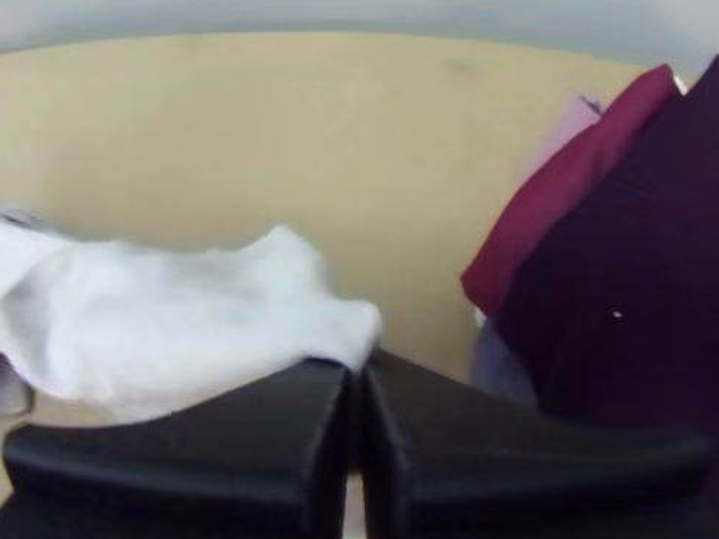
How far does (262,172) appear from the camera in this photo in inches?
17.16

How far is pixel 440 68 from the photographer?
1.459 feet

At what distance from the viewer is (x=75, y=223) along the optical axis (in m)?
0.46

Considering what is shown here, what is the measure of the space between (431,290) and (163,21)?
498 millimetres

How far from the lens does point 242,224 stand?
1.379ft

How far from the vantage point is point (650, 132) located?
20.8 cm

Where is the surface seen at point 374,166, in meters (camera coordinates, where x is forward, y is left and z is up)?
(0.418, -0.012, 0.087)

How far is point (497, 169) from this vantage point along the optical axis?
15.67 inches

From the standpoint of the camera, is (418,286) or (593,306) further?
(418,286)

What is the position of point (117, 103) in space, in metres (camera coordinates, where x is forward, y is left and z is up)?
(0.506, 0.278, 0.185)

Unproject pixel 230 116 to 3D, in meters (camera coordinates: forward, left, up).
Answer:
(0.465, 0.127, 0.148)

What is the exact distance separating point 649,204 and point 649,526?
197 mm

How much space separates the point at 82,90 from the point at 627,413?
639 mm

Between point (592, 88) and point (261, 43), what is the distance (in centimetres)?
34.4

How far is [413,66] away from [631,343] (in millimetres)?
349

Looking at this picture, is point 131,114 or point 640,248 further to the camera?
point 131,114

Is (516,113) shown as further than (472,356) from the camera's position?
Yes

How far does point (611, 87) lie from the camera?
407 mm

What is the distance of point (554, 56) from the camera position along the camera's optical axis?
42.9 cm

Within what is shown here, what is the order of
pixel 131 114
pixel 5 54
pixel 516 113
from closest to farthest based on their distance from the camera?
pixel 516 113
pixel 131 114
pixel 5 54

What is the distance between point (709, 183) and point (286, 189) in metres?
0.33

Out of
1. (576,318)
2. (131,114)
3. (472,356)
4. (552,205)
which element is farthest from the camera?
(131,114)

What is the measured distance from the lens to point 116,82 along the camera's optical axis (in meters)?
0.52
